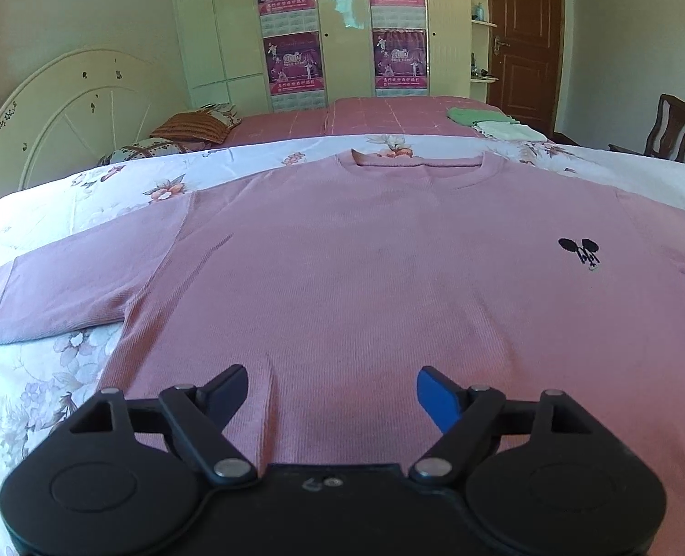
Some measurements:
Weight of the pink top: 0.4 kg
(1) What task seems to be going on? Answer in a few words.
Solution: Folding a garment
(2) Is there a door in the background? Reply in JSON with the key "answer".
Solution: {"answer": "yes"}
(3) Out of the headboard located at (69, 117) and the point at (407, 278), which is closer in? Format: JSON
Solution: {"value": "point at (407, 278)"}
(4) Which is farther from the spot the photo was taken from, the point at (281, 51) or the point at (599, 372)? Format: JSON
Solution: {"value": "point at (281, 51)"}
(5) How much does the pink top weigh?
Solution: The pink top weighs 0.4 kg.
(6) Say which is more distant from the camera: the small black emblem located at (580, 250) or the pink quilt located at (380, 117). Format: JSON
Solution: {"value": "pink quilt"}
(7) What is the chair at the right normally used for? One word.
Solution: Sitting
